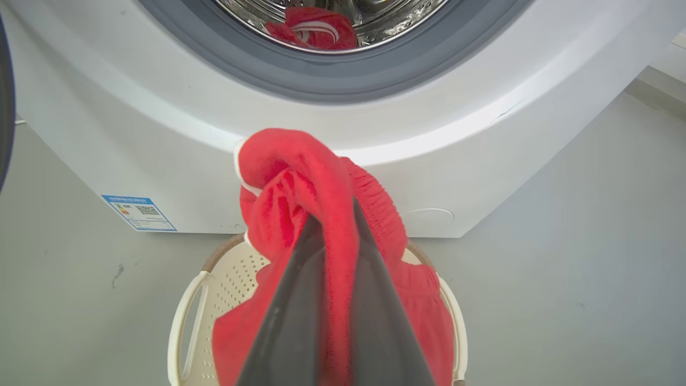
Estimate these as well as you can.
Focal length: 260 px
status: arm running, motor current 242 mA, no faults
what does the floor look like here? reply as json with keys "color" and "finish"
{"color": "grey", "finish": "smooth"}
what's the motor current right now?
242 mA
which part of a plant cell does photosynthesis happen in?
the chloroplasts
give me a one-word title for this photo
laundry
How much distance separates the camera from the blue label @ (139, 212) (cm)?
41.3 centimeters
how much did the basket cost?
can't tell from a photo
